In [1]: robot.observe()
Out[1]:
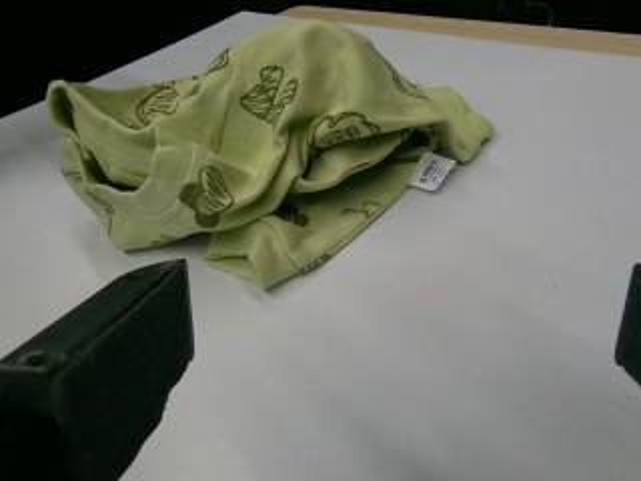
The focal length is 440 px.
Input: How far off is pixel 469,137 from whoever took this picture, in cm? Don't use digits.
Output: twenty-seven centimetres
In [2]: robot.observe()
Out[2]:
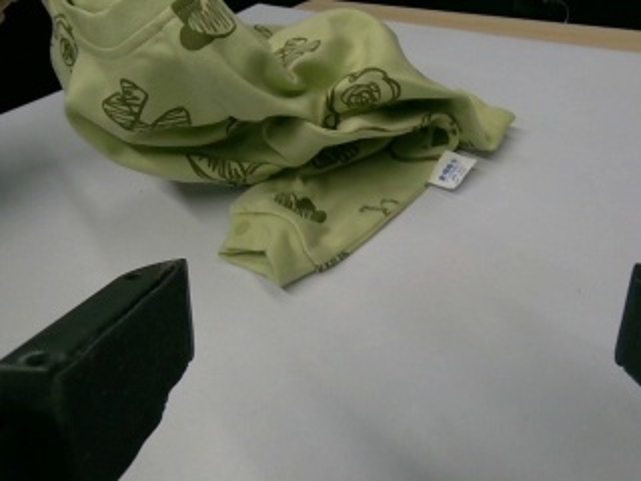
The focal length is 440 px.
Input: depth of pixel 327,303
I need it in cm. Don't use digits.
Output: twenty-one centimetres
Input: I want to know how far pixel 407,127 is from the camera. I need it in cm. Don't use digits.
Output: twenty-four centimetres
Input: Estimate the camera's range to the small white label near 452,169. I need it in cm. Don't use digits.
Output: twenty-five centimetres
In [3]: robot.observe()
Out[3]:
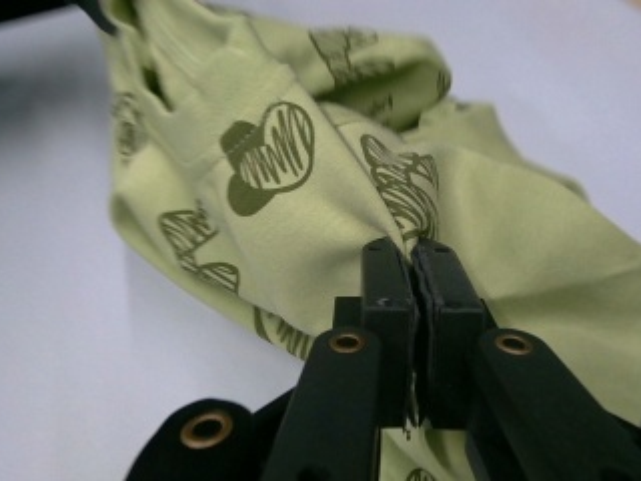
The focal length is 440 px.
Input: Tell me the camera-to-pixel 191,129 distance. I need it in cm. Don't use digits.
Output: sixteen centimetres
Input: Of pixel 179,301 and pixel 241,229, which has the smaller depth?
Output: pixel 241,229
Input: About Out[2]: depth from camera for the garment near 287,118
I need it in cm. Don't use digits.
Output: twenty-five centimetres
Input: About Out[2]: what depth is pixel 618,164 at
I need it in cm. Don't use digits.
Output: twenty-three centimetres
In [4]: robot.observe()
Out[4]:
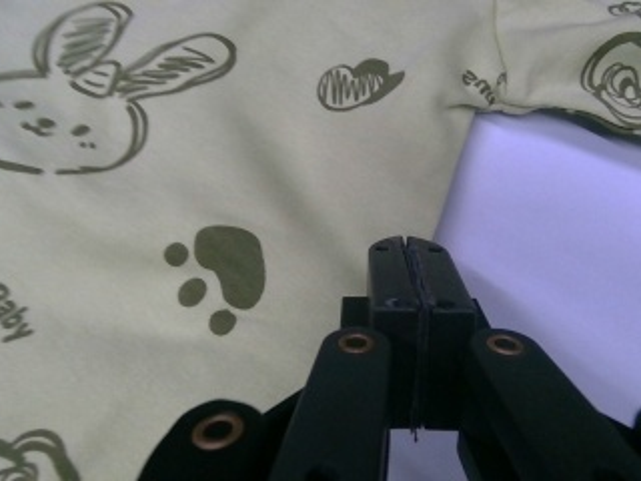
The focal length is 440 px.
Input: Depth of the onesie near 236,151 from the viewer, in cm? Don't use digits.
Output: fourteen centimetres
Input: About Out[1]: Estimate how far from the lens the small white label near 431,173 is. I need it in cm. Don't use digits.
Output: twenty-six centimetres
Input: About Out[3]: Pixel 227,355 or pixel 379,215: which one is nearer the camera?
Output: pixel 379,215
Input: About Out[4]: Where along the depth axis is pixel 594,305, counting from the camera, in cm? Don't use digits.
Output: eleven centimetres
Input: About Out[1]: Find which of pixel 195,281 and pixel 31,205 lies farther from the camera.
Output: pixel 31,205
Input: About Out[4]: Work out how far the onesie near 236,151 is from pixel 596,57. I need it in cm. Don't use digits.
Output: twelve centimetres
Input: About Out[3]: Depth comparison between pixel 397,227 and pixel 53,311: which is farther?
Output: pixel 53,311
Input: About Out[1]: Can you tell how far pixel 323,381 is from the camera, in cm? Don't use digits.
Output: eighteen centimetres
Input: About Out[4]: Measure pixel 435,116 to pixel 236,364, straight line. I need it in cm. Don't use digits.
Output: nine centimetres
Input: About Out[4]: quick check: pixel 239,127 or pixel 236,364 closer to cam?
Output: pixel 236,364
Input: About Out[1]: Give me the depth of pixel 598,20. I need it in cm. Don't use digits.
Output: one hundred thirty-seven centimetres
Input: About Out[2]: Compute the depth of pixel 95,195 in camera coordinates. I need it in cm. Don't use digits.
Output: thirty-four centimetres
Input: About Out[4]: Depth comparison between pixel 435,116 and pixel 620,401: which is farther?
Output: pixel 435,116
